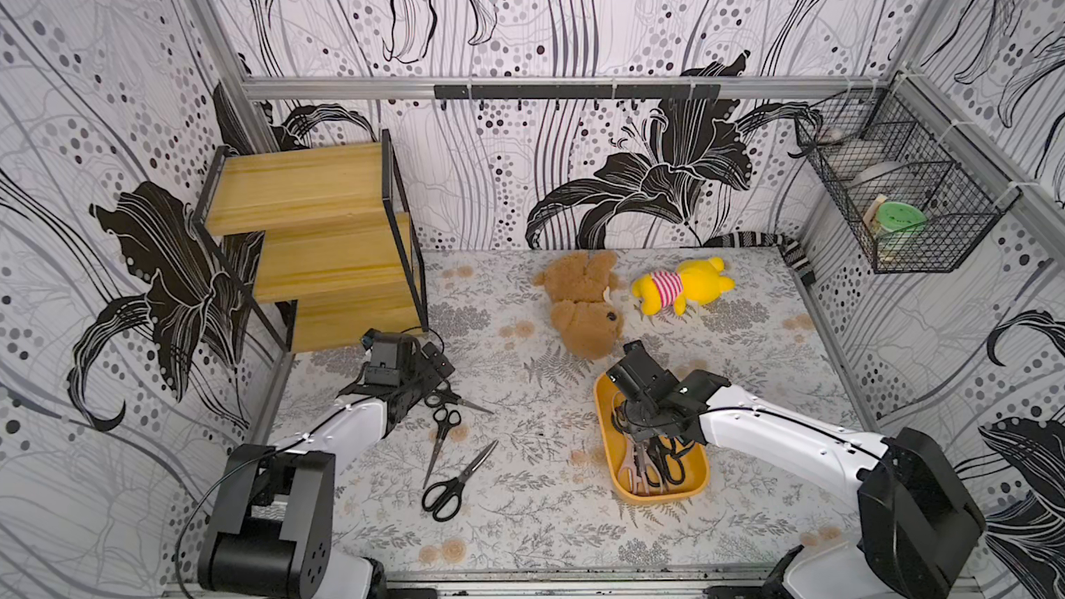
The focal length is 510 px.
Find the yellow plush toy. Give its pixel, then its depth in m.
(653, 292), 1.073 m
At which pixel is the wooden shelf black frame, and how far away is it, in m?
(338, 264), 0.988 m
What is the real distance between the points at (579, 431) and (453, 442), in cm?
23.2
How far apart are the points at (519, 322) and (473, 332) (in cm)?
10.2
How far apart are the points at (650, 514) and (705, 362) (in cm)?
33.8
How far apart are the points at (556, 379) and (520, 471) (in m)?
0.200
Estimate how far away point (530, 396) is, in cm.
99.4
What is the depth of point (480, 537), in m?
0.830
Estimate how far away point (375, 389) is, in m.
0.700
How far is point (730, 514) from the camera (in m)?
0.847
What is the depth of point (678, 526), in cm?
83.7
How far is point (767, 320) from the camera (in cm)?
110.8
